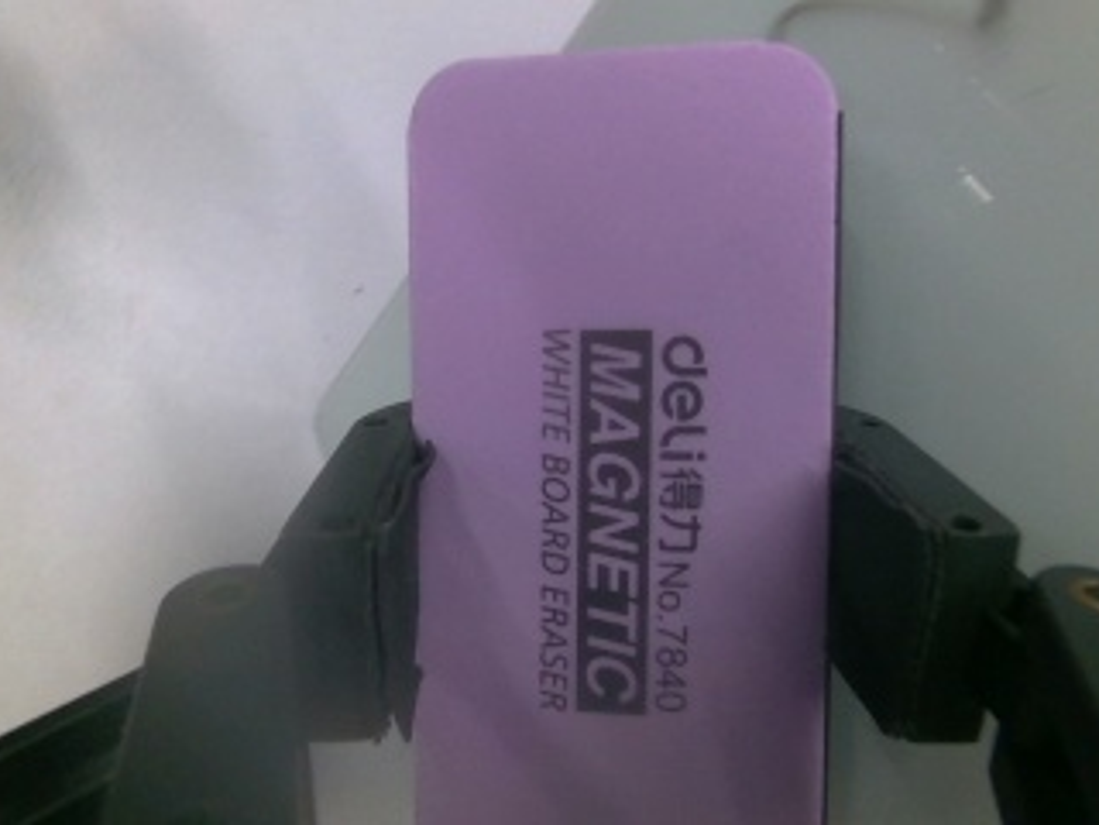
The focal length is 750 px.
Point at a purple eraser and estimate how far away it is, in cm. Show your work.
Pixel: (623, 173)
Edges: (420, 434), (829, 434)
Apparent size = 829 - 420 = 409 px
Physical size ~ 4.8 cm
Distance from the camera = focal length * physical size / apparent size = 750 * 4.8 / 409 = 8.8 cm
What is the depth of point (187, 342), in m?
0.211
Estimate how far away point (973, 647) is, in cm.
7.1
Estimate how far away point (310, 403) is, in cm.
21.2
